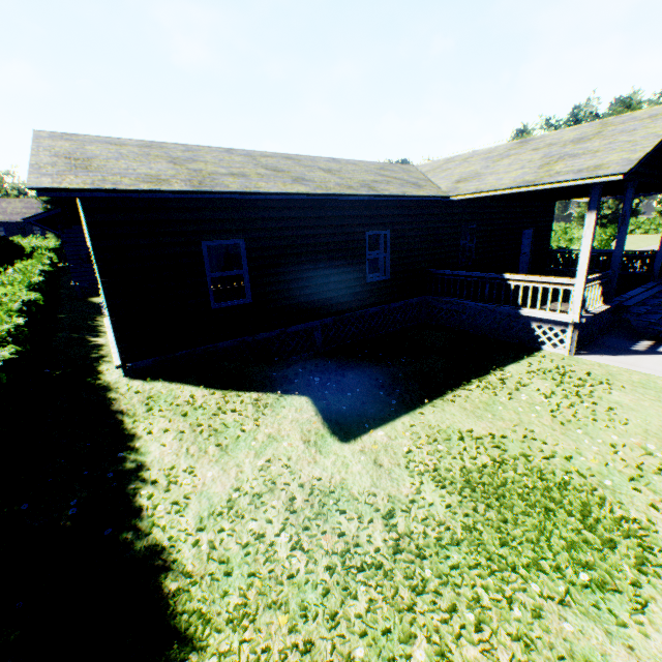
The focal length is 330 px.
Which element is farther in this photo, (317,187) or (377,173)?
(377,173)

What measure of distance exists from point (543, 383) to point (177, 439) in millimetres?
7824

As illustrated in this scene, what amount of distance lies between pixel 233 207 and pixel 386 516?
712cm

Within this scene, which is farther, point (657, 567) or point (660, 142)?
point (660, 142)

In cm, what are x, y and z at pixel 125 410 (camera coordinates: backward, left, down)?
(-641, 398, 153)

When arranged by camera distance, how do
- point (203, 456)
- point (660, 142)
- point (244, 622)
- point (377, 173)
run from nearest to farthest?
point (244, 622)
point (203, 456)
point (660, 142)
point (377, 173)

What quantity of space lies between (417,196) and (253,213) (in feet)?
15.4

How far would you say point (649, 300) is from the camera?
11.3 metres

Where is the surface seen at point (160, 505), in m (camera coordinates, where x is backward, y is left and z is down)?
(-4.45, 2.29, 2.34)

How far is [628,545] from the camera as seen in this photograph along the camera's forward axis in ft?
12.3

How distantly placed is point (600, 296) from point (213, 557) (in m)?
11.6

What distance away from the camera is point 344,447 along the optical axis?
5.63 meters

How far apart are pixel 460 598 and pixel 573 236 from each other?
38.8 m

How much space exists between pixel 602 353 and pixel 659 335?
2269 mm

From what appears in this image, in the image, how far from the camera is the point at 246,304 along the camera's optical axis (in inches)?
337

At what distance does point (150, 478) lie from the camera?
4934 millimetres

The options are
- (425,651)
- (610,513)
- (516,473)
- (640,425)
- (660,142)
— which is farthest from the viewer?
(660,142)

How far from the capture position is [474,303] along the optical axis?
11.0 metres

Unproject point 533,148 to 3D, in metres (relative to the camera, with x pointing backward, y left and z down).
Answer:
(-11.51, -7.03, -6.35)

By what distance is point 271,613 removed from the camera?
329cm

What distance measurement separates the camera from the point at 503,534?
3939 millimetres

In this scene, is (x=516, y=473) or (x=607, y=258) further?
(x=607, y=258)

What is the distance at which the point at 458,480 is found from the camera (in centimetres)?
488
